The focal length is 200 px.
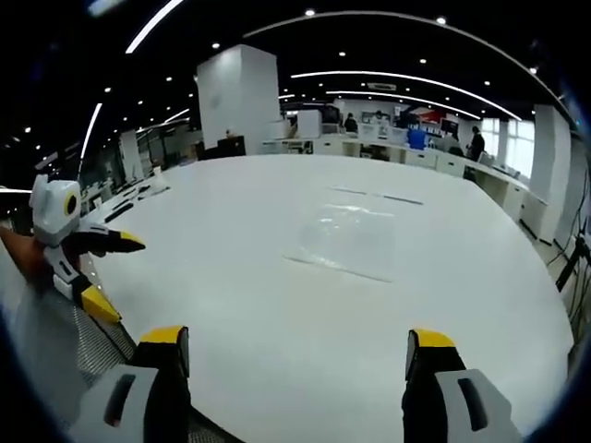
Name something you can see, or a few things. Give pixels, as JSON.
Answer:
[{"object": "transparent bag", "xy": [343, 242]}]

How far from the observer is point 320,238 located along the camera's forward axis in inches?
13.45

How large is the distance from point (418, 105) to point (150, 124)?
27.072 feet

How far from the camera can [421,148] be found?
6.050ft

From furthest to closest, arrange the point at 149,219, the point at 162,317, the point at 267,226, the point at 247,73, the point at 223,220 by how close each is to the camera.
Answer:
the point at 247,73, the point at 149,219, the point at 223,220, the point at 267,226, the point at 162,317

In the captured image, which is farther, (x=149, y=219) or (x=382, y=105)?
(x=382, y=105)

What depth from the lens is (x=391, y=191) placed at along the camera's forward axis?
21.23 inches

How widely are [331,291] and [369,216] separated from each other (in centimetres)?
23.2

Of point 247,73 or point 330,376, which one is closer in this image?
point 330,376

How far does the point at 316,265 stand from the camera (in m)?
0.282

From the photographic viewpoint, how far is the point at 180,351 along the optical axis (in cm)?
6.9

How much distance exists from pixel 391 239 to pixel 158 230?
53.9cm

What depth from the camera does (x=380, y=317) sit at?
196 millimetres

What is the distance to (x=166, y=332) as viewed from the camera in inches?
3.01

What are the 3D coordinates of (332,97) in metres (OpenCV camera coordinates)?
(1.109, -4.226, 4.735)

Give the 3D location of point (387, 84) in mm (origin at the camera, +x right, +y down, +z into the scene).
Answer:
(2738, -4582, 4035)

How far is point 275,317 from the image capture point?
0.209 metres

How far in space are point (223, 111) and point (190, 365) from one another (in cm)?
316.2
